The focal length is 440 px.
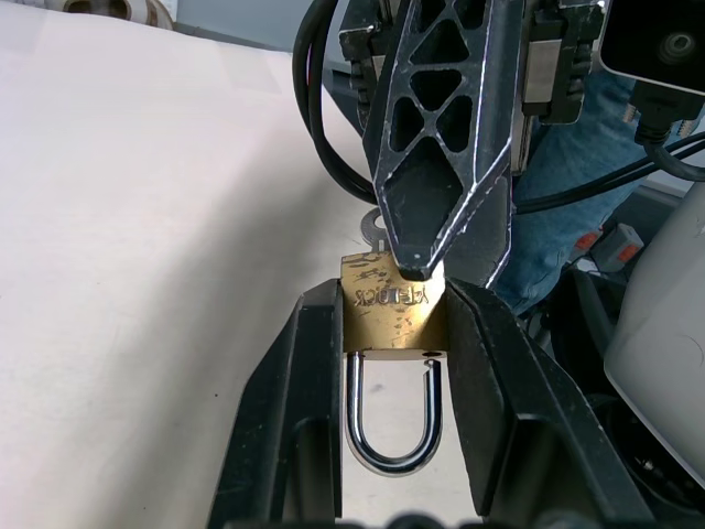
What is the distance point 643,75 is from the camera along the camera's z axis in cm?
13.0

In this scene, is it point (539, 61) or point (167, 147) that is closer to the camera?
point (539, 61)

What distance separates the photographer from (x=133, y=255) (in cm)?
26.6

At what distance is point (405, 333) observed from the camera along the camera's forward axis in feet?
0.277

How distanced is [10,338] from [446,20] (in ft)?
0.768

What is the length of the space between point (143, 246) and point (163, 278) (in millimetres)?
30

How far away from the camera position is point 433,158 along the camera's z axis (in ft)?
0.271

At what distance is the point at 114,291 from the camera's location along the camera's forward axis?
0.243m

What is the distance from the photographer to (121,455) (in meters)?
0.185

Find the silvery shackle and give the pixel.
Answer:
(392, 424)

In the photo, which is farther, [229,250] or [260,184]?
[260,184]

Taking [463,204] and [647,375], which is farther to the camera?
[647,375]

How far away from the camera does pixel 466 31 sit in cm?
8.4

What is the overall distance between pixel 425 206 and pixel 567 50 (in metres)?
0.065

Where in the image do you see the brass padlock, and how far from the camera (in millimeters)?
[392,311], 85 millimeters

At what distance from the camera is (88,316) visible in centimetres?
22.6

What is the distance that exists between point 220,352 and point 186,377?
0.075 ft

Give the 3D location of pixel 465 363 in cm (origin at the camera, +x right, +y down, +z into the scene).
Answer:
(2.0, 1.7, 7.8)

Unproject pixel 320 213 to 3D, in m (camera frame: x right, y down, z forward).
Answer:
(-0.028, -0.044, 0.359)
